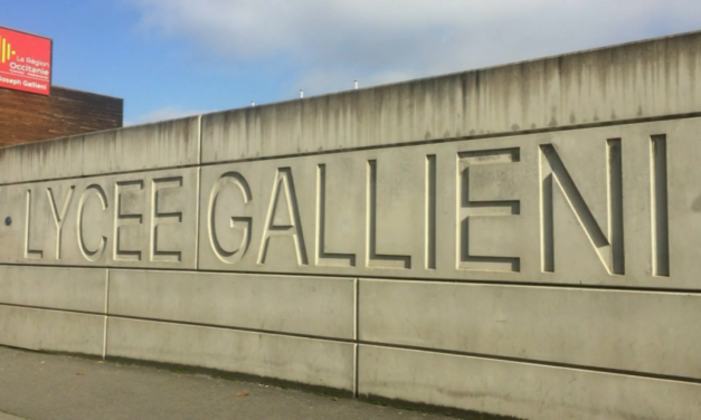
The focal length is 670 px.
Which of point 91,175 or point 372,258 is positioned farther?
point 91,175

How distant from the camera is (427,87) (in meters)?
6.46

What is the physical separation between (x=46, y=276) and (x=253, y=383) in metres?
4.60

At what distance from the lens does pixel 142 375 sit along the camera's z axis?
27.2ft

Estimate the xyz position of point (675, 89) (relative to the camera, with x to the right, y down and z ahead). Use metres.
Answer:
(2.48, -0.92, 5.14)

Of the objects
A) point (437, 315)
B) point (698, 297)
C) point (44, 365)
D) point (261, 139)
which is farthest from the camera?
point (44, 365)

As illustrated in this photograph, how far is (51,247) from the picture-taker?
10.3 meters

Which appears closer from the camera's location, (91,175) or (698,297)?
(698,297)

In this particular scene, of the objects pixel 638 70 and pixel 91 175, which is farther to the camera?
pixel 91 175

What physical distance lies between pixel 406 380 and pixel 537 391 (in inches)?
50.8

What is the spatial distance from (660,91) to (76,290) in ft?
26.9

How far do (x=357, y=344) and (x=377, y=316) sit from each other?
1.28ft

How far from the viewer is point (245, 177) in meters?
7.92

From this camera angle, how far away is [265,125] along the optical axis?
25.4ft

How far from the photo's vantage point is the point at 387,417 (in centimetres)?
612

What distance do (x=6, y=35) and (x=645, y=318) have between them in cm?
1563

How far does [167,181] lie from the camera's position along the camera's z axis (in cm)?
883

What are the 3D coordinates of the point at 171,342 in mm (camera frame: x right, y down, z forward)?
(-2269, 1681, 8539)

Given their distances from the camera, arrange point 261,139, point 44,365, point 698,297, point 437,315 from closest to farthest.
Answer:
point 698,297 → point 437,315 → point 261,139 → point 44,365

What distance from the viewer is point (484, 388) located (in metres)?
5.88

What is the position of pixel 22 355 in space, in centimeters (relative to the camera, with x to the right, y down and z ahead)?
(-499, 222, 1025)

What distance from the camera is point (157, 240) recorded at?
8.84 metres

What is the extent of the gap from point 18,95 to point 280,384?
40.3 ft
